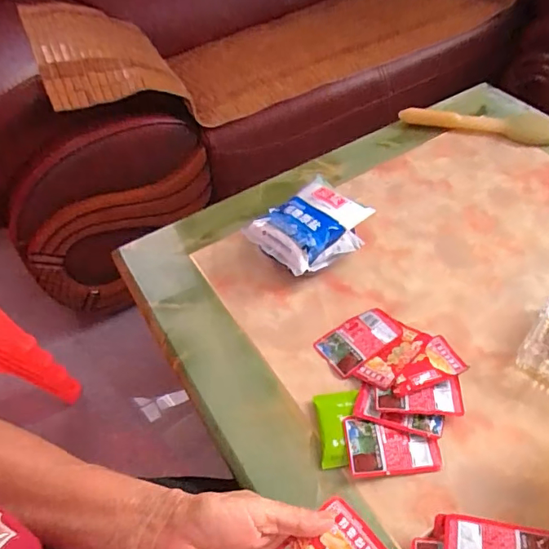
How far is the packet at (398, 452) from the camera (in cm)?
54.4
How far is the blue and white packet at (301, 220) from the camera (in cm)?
71.6
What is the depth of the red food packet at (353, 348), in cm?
63.3
